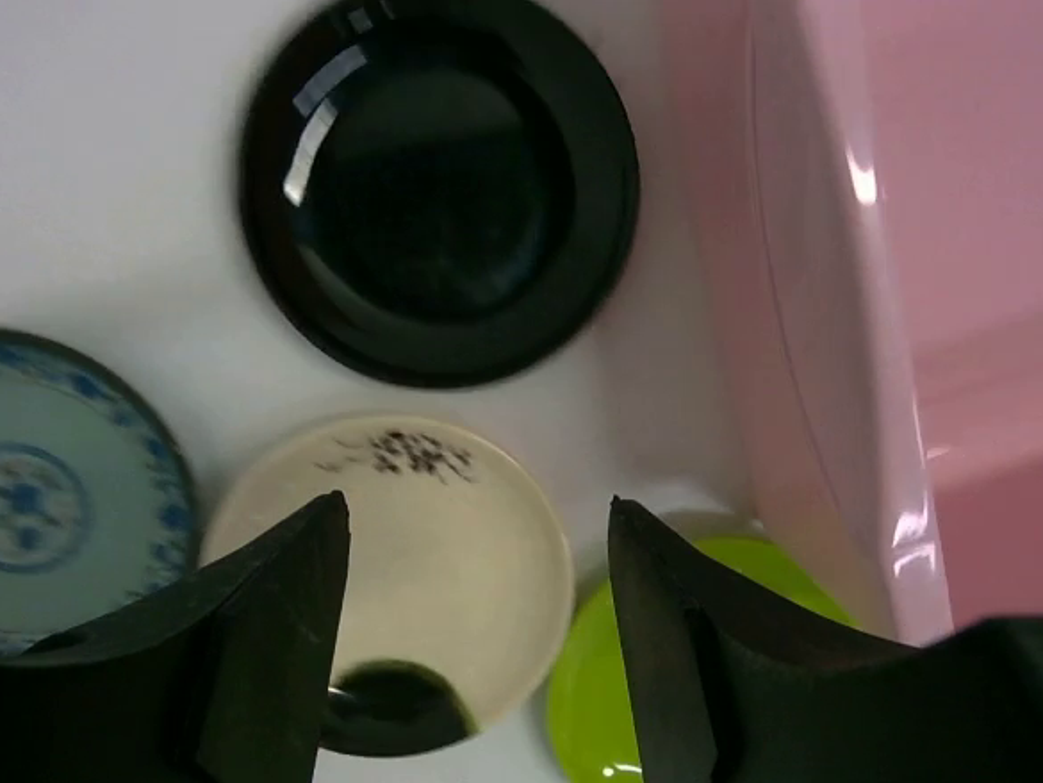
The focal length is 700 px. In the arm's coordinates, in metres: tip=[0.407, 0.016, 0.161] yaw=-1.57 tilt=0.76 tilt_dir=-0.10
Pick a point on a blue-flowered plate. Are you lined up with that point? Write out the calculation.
Blue-flowered plate: pixel (65, 489)
Spot straight below the gripper: (462, 432)
Offset right in the image ≈ -0.159 m
Offset up in the image ≈ -0.020 m
Image right, in the arm's axes = (cos(yaw), sin(yaw)) = (cos(-1.57), sin(-1.57)) = (0.001, -1.000)
Image up, in the arm's axes = (-sin(yaw), cos(yaw)) = (1.000, 0.001)
Move = offset right × image right + offset up × image up = -0.159 × (0.001, -1.000) + (-0.020) × (1.000, 0.001) = (-0.020, 0.159) m
New position = tip + move = (0.407, 0.016) + (-0.020, 0.159) = (0.387, 0.175) m
Distance to move = √((-0.020)² + 0.159²) = 0.160 m
Lined up (within 0.02 m)? 0.160 ≥ 0.02, so no
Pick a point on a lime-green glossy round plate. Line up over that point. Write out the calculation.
Lime-green glossy round plate: pixel (587, 712)
Spot straight below the gripper: (462, 432)
Offset right in the image ≈ 0.054 m
Offset up in the image ≈ -0.130 m
Image right, in the arm's axes = (cos(yaw), sin(yaw)) = (cos(-1.57), sin(-1.57)) = (0.001, -1.000)
Image up, in the arm's axes = (-sin(yaw), cos(yaw)) = (1.000, 0.001)
Move = offset right × image right + offset up × image up = 0.054 × (0.001, -1.000) + (-0.130) × (1.000, 0.001) = (-0.130, -0.054) m
New position = tip + move = (0.407, 0.016) + (-0.130, -0.054) = (0.277, -0.038) m
Distance to move = √((-0.130)² + (-0.054)²) = 0.141 m
Lined up before the move (within 0.02 m)? 0.141 ≥ 0.02, so no
